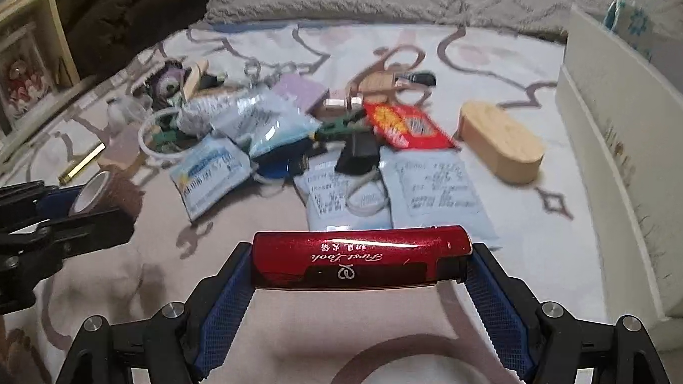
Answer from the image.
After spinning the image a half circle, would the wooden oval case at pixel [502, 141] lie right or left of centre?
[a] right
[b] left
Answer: b
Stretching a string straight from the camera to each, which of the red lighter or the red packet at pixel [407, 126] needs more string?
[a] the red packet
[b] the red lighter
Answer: a
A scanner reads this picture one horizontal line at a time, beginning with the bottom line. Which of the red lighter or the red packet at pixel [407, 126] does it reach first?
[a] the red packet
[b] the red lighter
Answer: b
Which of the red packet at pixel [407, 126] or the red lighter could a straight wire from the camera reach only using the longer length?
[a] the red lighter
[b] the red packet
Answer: b
